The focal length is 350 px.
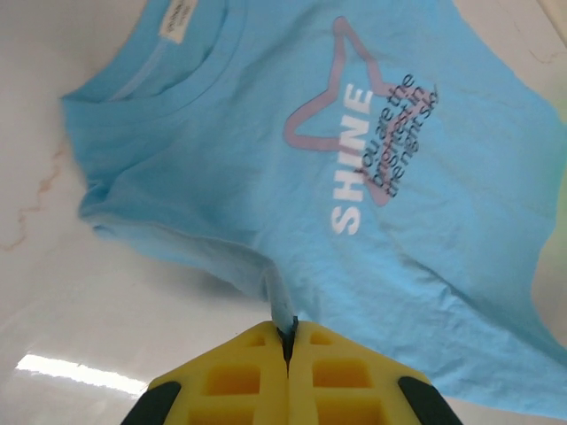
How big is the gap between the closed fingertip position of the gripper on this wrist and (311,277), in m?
0.222

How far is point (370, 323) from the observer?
35.0 cm

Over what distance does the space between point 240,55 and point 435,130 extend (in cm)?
23.2

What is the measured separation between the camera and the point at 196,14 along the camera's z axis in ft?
0.843

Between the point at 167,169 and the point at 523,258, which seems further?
the point at 523,258

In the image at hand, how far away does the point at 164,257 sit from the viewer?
0.246 metres

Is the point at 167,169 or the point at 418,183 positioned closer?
the point at 167,169

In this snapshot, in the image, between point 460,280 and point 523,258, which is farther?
point 523,258

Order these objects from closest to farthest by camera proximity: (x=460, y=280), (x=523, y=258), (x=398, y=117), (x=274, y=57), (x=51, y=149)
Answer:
(x=51, y=149) < (x=274, y=57) < (x=398, y=117) < (x=460, y=280) < (x=523, y=258)

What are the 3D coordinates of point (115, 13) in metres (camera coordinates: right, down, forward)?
(-0.114, -0.134, 0.233)

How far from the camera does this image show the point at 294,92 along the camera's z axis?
30.0 cm

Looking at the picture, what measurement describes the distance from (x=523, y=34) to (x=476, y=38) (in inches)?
4.08

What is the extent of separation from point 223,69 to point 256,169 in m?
0.081

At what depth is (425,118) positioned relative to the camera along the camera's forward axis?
37.6 centimetres

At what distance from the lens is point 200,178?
26.0cm

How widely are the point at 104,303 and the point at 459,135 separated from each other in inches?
15.67

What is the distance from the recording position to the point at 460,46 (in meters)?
0.398

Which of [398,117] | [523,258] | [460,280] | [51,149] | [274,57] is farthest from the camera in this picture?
[523,258]

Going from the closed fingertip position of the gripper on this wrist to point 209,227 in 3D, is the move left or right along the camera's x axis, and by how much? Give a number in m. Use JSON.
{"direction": "left", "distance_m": 0.057}

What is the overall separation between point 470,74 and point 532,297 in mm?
325

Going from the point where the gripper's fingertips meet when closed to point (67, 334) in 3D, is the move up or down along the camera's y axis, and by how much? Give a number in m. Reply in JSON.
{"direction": "down", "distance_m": 0.046}

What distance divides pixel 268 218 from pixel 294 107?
0.098 metres

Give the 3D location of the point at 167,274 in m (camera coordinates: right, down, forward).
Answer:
(-0.086, 0.046, 0.257)

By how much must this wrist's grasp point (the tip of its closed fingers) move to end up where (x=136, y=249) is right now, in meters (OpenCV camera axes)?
(-0.104, -0.009, 0.149)

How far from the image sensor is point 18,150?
0.696 ft

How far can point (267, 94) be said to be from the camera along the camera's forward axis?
11.34 inches

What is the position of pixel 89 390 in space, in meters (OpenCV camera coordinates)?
(-0.133, 0.122, 0.236)
